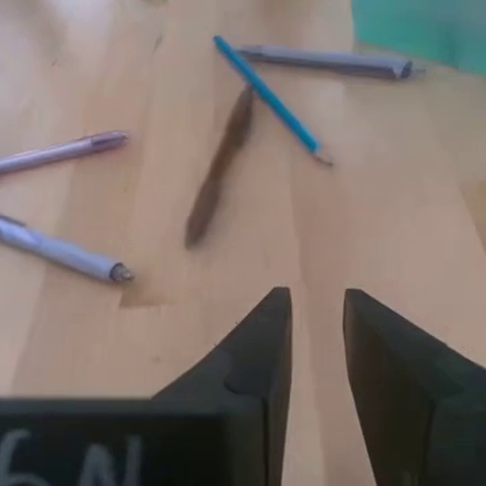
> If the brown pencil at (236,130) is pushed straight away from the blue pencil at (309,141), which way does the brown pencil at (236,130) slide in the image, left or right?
left
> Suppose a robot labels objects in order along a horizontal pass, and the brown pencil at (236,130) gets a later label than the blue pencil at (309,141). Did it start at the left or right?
right
